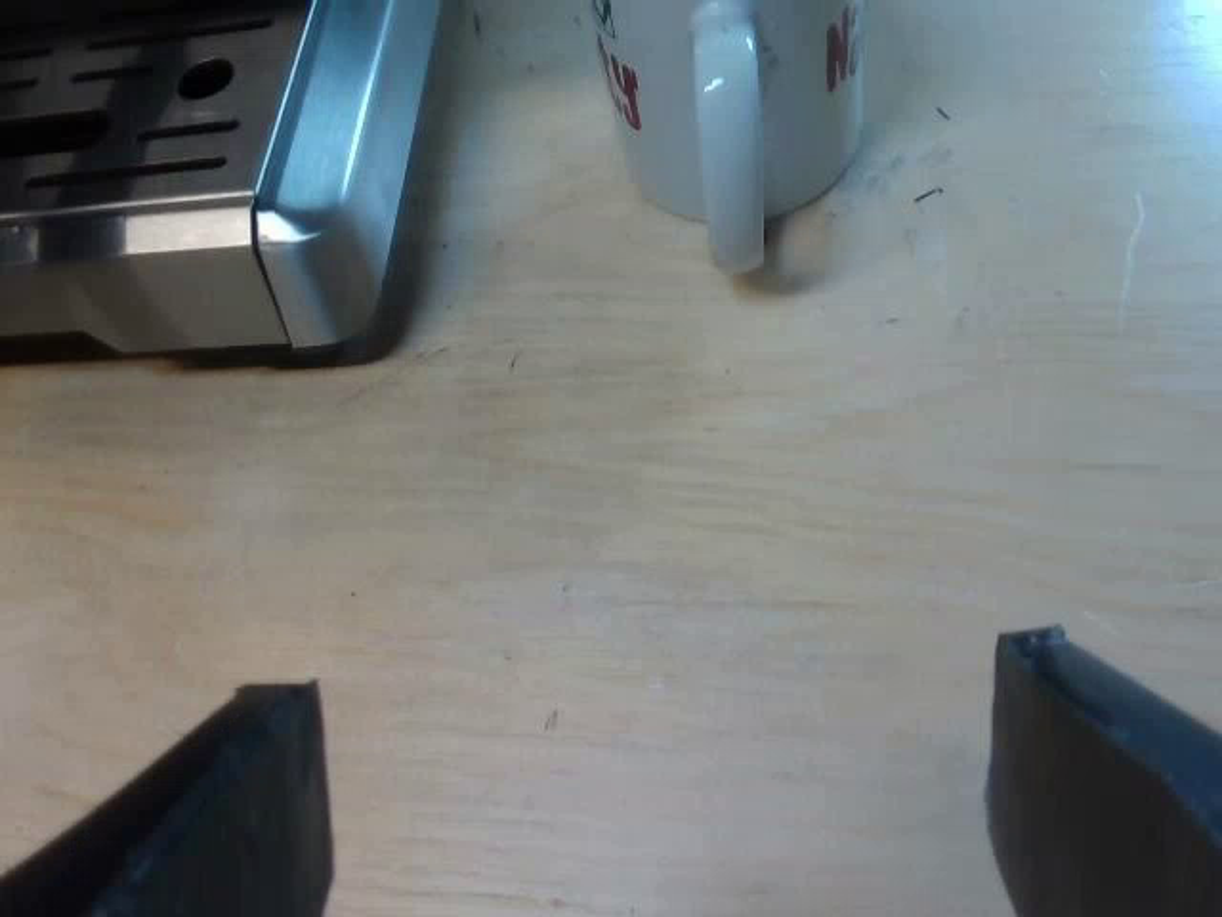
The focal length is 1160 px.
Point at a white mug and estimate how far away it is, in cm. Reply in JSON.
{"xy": [736, 106], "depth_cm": 29.9}
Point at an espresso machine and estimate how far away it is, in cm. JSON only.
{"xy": [306, 191], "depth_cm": 33.6}
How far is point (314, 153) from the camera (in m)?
0.34
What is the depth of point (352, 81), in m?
0.36
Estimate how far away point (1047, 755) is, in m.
0.10
